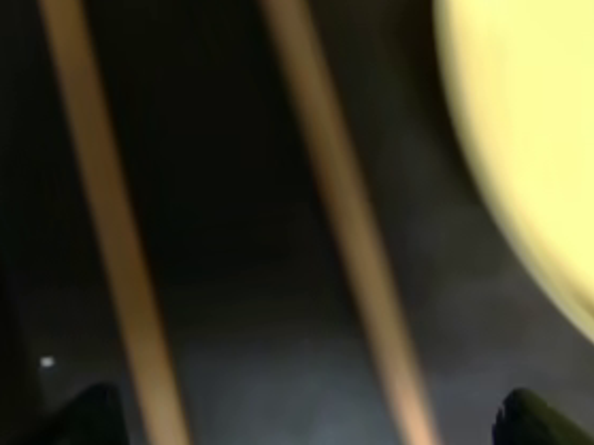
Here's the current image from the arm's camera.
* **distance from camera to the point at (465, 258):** 15.7 centimetres
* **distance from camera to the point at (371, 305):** 15.4 centimetres
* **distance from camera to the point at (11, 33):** 14.8 centimetres
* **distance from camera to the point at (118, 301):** 14.8 centimetres
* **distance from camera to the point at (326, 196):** 15.4 centimetres
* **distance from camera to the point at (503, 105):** 15.4 centimetres
